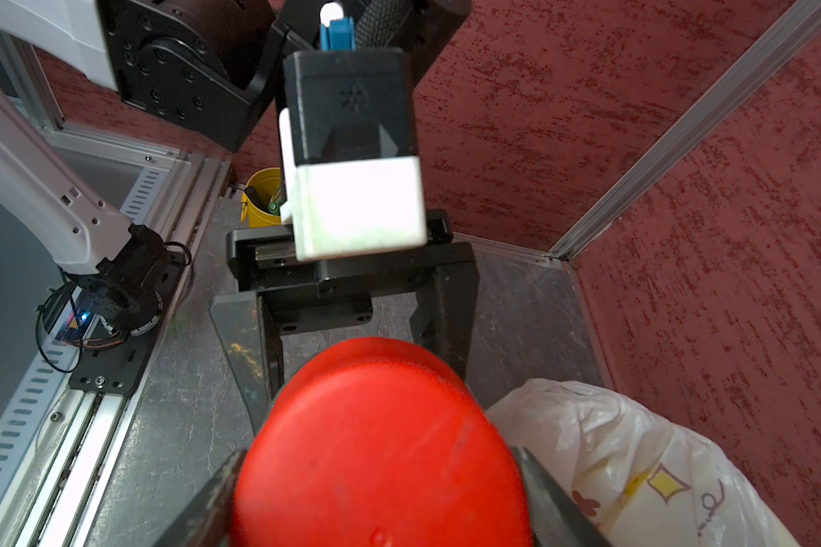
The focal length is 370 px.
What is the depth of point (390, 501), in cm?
7.2
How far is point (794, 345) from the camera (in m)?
0.433
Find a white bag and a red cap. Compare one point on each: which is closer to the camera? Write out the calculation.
White bag: pixel (652, 482), depth ≈ 26.4 cm
Red cap: pixel (381, 500), depth ≈ 7.2 cm
Depths: 7.2 < 26.4
Closer to the camera: red cap
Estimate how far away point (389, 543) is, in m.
0.070
